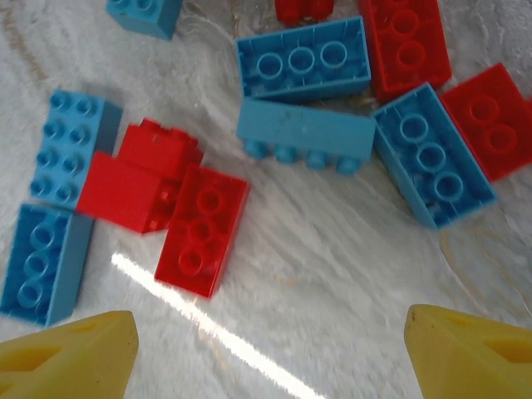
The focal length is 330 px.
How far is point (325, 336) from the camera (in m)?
0.179
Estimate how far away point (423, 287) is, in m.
0.173
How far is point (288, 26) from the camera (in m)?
0.183
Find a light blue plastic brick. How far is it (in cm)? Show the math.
Pixel: (311, 62)
Edge pixels: (240, 73), (368, 53)
Apparent size = √((368 - 240)² + (73 - 53)²) = 130 px
Real size ≈ 6.3 cm
Distance from the camera = focal length · real size / apparent size = 330 · 6.3 / 130 = 16.0 cm
